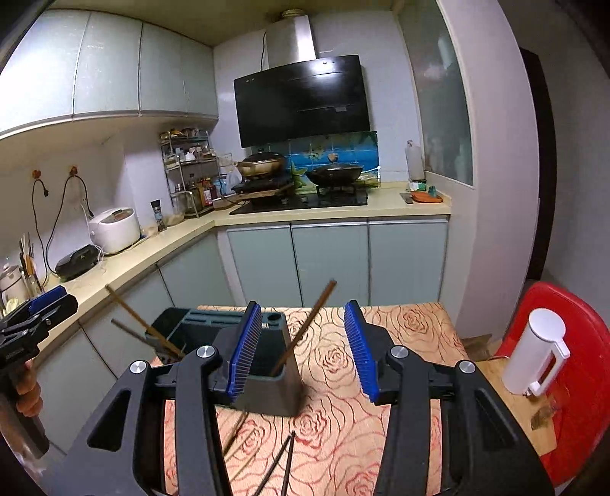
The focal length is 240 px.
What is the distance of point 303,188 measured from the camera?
1568 millimetres

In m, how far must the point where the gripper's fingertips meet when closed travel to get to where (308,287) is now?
1.110

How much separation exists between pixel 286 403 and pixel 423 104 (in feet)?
4.929

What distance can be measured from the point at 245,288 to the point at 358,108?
126.4 cm

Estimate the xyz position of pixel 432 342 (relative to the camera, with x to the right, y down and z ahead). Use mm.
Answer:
(255, 182, 388)

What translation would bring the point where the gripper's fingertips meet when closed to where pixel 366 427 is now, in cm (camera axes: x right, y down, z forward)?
(9.2, 22.1, 13.2)

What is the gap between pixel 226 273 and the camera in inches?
52.53

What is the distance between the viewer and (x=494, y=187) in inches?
22.30

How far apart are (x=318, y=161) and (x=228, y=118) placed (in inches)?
29.93

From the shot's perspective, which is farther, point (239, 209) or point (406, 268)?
point (239, 209)

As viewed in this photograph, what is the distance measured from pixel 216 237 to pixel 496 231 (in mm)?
1324

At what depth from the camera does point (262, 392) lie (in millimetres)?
268

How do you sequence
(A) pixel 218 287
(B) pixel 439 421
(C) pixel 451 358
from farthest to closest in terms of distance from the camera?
(A) pixel 218 287, (C) pixel 451 358, (B) pixel 439 421

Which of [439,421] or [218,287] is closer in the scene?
[439,421]

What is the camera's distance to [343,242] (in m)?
1.076

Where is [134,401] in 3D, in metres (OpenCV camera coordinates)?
(-0.046, 0.042, 0.042)

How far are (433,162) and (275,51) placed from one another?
1.234 m

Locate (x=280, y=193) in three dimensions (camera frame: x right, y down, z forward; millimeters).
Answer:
(-120, -309, 1245)

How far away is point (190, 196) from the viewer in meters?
1.294

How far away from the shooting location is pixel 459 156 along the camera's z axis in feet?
2.358

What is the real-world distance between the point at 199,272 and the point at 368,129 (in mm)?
1232

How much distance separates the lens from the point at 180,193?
1.287 meters

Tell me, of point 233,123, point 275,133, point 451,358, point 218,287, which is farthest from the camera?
point 233,123

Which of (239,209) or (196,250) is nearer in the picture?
(196,250)

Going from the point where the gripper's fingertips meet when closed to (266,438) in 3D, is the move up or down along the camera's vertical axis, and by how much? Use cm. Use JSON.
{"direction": "down", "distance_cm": 24.3}

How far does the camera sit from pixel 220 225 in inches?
47.15

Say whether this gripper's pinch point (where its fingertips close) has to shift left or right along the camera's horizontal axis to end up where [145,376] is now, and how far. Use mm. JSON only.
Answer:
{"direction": "left", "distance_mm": 50}
